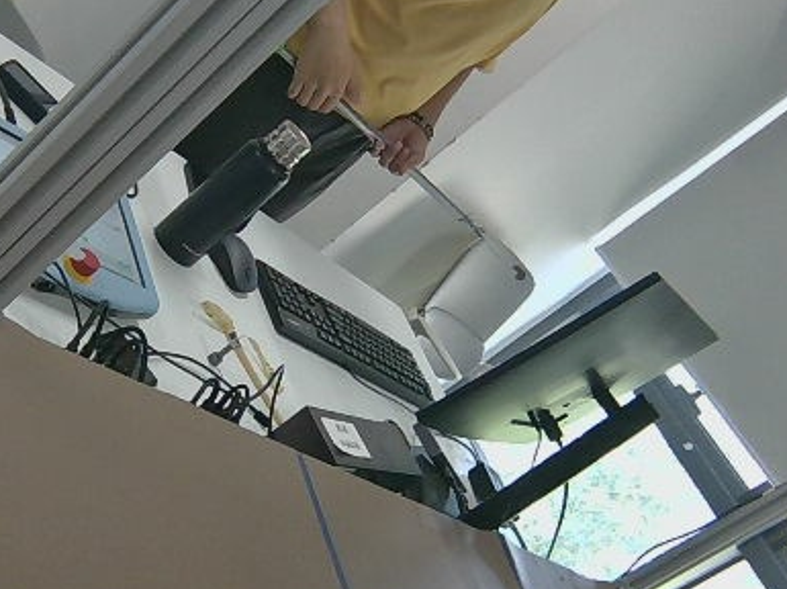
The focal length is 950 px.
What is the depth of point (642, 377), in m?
1.362
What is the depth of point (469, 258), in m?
2.542
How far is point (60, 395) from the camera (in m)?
0.676
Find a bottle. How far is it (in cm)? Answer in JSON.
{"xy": [217, 209], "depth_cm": 119.8}
